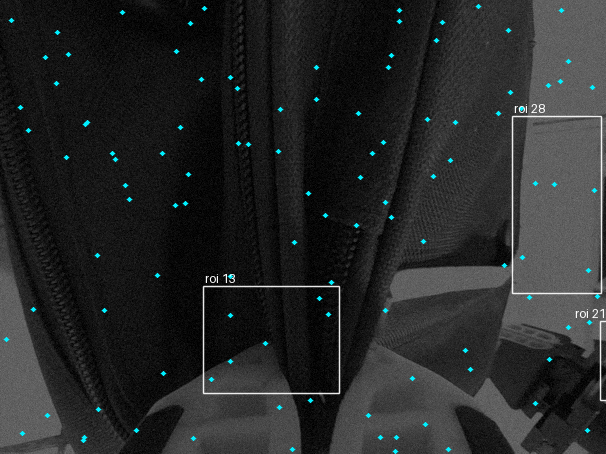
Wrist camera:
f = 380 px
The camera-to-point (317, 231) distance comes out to 7.7 cm.
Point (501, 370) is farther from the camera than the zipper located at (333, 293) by 23.7 cm.
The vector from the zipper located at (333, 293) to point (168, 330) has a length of 4.8 cm.
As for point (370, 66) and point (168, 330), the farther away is point (168, 330).
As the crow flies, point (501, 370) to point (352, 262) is 30.7 cm.
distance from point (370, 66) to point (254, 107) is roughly 2.3 cm
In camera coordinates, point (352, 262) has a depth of 7.2 cm.
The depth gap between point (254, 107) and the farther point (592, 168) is 60.3 cm.
